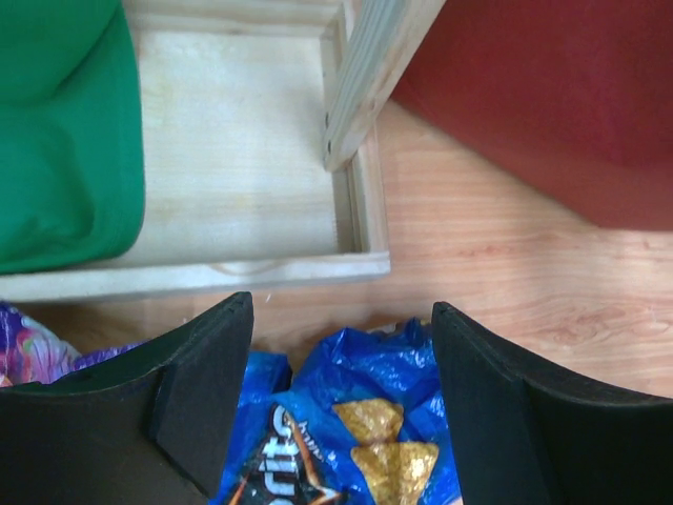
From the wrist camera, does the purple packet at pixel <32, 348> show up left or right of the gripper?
left
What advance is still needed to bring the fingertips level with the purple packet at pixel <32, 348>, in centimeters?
approx. 1.9 centimeters
